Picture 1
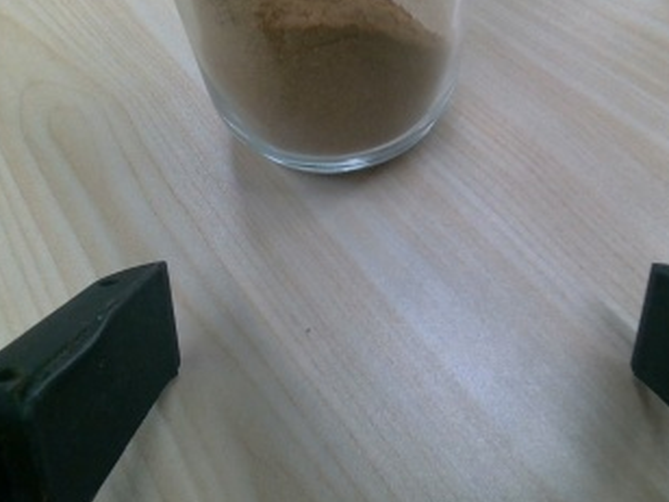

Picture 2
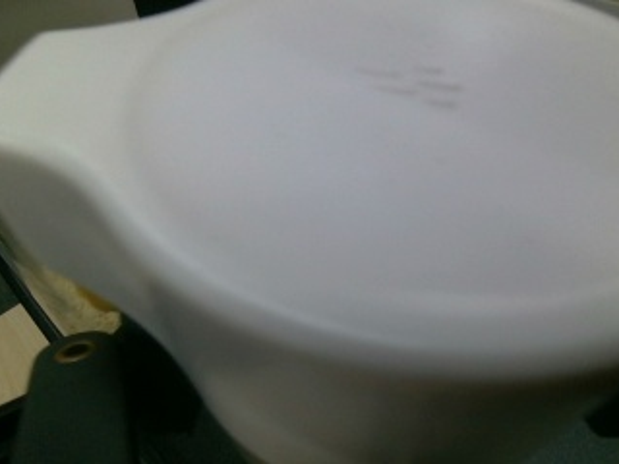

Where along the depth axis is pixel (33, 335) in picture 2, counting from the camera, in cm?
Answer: approx. 51.4 centimetres
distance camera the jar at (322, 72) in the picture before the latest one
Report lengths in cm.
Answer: approx. 11.9 centimetres
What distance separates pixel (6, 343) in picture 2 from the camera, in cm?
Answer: approx. 51.0 centimetres
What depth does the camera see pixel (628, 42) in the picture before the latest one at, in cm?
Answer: approx. 18.9 centimetres
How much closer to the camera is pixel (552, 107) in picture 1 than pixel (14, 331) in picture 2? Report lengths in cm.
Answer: 34.6 centimetres
